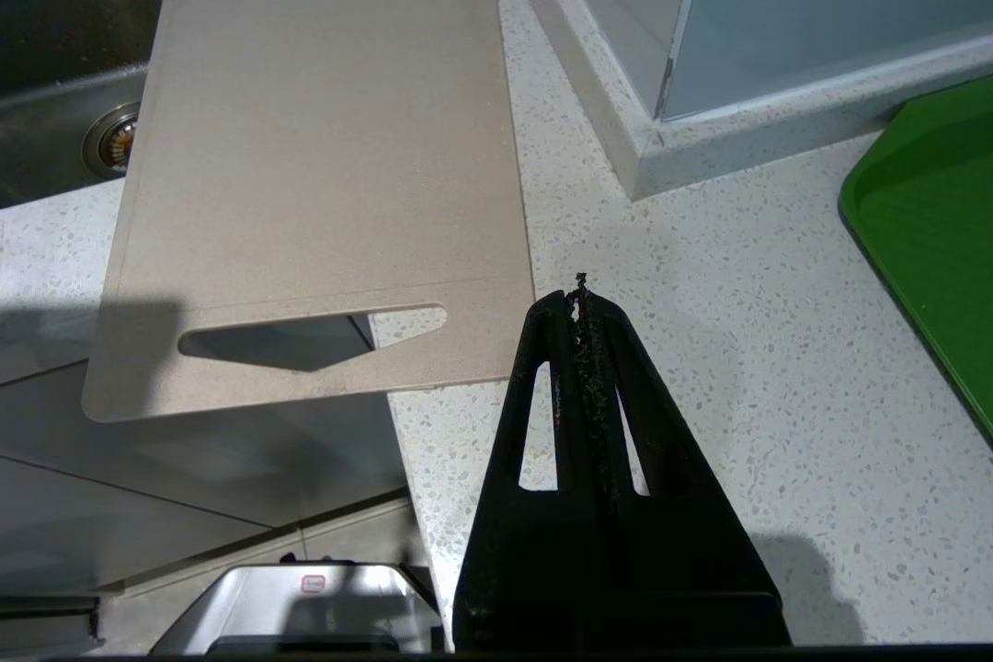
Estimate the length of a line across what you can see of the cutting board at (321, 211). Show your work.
Actual size ~ 26.0 cm
Edges: (119, 211), (523, 211)
Size in the image = 523 - 119 = 404 px
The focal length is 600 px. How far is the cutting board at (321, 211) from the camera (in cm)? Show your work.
Distance from the camera = focal length * actual size / size in the image = 600 * 26.0 / 404 = 38.6 cm
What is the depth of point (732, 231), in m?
0.369
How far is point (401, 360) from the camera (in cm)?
33.1
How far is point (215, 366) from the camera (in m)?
0.333
